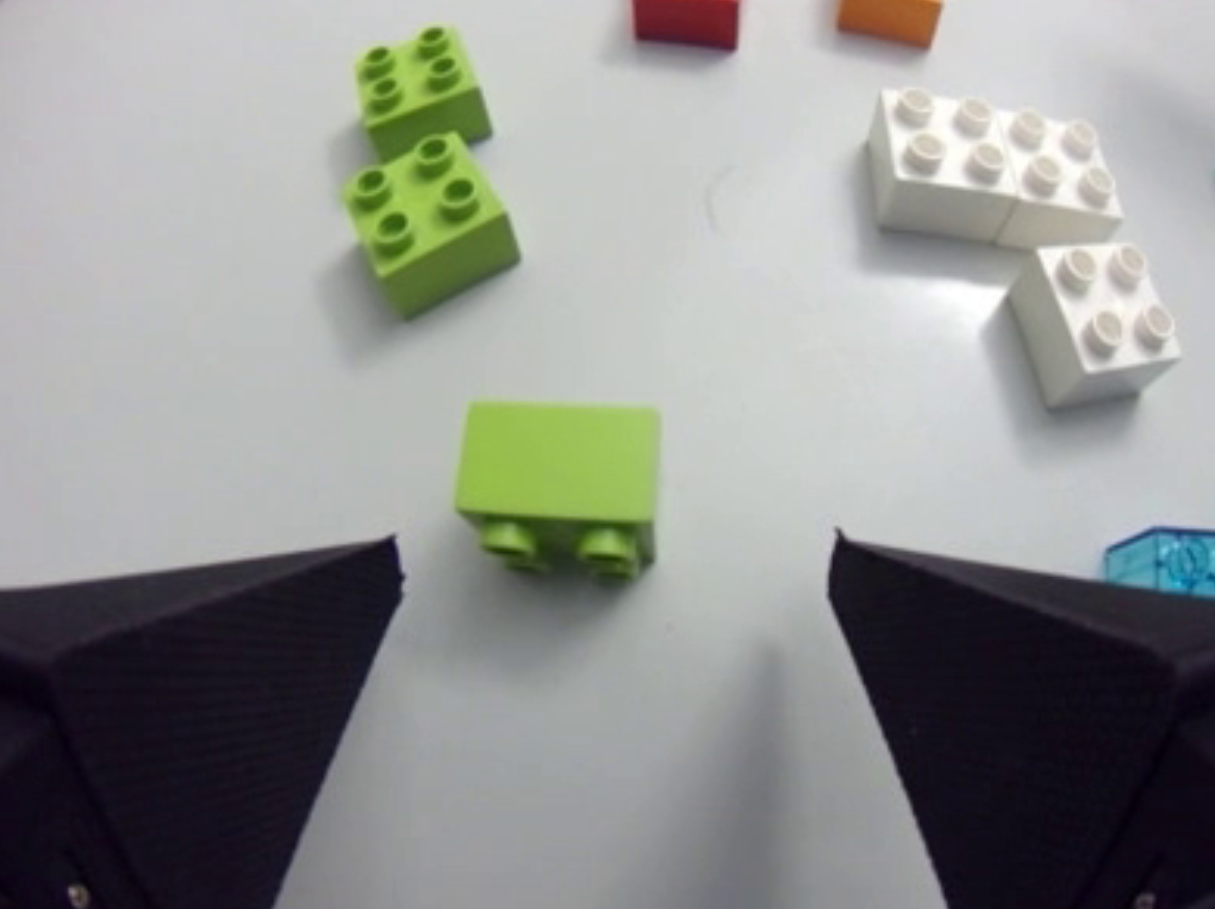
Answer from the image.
I'm curious how wide the lime brick at (431,219) is.
Answer:
30 mm
Depth reading at the lime brick at (431,219)?
Answer:
149 mm
Could you estimate how far the green brick at (556,484) is from the camera?
Answer:
107 mm
